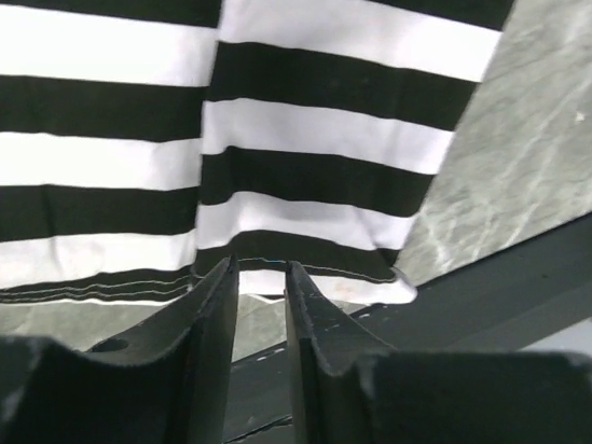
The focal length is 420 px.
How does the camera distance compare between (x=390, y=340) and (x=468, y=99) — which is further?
(x=390, y=340)

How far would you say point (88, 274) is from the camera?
0.553ft

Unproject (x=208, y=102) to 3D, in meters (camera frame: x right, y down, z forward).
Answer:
(-0.031, -0.042, 0.146)

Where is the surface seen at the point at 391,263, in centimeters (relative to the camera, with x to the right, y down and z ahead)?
(4.5, 1.9, 19.9)

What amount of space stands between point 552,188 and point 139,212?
0.216 m

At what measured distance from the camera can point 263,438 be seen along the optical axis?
28.0 cm

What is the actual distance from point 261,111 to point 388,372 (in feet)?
0.442

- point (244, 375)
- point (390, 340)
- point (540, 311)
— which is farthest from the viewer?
point (540, 311)

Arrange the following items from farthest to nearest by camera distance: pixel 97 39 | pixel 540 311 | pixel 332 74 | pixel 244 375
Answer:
pixel 540 311 → pixel 244 375 → pixel 332 74 → pixel 97 39

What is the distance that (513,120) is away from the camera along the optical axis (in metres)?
0.198

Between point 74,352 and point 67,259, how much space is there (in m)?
0.141

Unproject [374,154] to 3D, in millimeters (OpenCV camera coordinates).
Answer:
(33, -28, 177)

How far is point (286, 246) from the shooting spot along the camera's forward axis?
0.598 ft

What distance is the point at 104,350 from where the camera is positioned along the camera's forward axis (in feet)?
0.221

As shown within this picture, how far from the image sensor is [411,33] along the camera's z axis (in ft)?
0.513

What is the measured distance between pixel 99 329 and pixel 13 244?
0.194ft

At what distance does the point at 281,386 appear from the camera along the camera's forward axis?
0.258 m

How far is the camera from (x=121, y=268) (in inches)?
6.79

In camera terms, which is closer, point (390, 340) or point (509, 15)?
point (509, 15)

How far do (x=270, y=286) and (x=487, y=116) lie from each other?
12.4cm

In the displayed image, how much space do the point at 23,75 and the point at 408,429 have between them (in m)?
0.143

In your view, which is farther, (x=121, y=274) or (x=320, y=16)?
(x=121, y=274)

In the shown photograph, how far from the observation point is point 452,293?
0.261 meters
